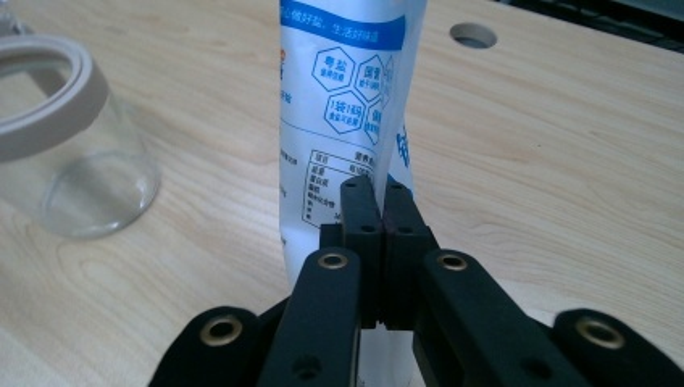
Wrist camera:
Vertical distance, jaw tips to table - 106 millimeters
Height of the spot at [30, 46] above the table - 90 millimeters
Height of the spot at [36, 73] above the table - 76 millimeters
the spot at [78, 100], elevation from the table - 88 millimeters
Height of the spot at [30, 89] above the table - 66 millimeters
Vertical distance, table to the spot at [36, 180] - 60 millimeters
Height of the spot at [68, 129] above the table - 81 millimeters
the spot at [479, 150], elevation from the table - 0 millimeters
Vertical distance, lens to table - 202 millimeters
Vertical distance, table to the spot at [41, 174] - 63 millimeters
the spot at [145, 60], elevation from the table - 0 millimeters
